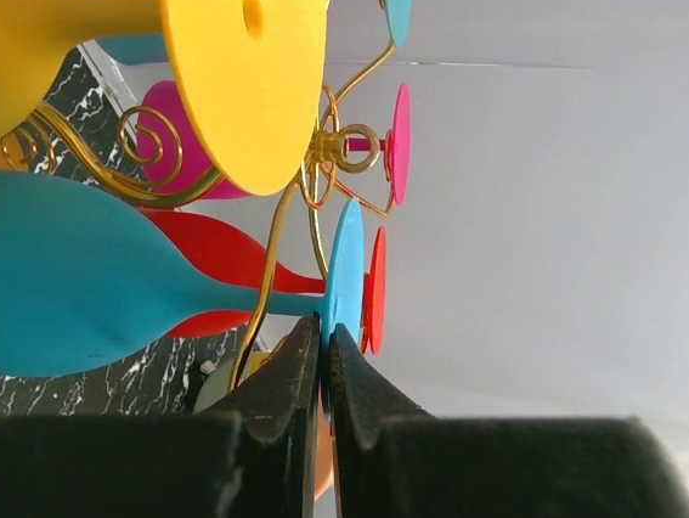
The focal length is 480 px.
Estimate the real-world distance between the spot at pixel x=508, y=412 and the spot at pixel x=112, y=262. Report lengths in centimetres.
102.0 centimetres.
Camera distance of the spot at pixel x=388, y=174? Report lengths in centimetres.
30.5 centimetres.
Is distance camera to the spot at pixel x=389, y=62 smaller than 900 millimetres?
Yes.
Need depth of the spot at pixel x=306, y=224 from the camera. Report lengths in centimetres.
70.4 centimetres.
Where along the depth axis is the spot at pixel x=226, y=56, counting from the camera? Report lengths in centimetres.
8.4 centimetres.
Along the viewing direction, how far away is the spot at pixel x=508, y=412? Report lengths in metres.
1.019 metres.
